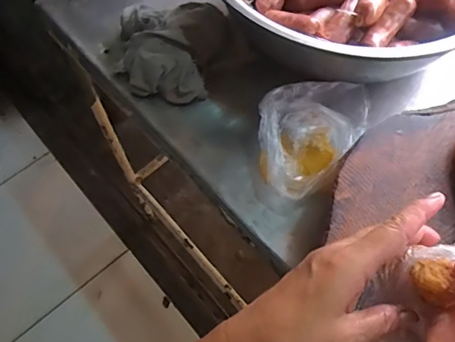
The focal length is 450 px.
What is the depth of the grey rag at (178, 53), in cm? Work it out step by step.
Edge pixels: (120, 38), (228, 38)
Real size ≈ 13.4 cm
Size in pixels = 228 - 120 = 108 px
Depth = focal length * real size / size in pixels = 450 * 13.4 / 108 = 55.8 cm
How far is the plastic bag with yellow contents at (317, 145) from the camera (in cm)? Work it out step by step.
Edge pixels: (302, 81), (302, 198)
Real size ≈ 12.6 cm
Size in pixels = 198 - 81 = 117 px
Depth = focal length * real size / size in pixels = 450 * 12.6 / 117 = 48.5 cm
